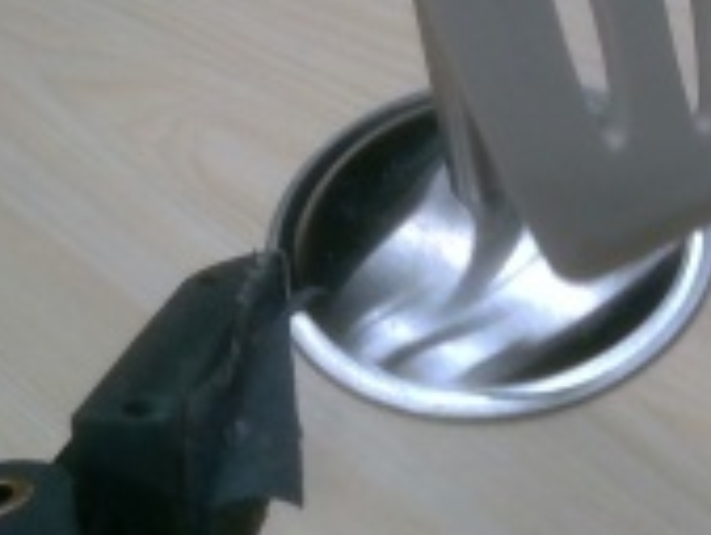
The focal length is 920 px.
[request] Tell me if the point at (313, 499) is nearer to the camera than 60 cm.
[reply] yes
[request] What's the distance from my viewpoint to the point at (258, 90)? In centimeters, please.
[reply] 36.8 cm
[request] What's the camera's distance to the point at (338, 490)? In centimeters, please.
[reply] 25.2 cm
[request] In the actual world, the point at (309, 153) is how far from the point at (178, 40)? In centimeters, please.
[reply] 10.2 cm
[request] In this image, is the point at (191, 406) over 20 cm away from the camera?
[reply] no
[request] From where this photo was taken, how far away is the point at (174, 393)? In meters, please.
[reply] 0.073 m
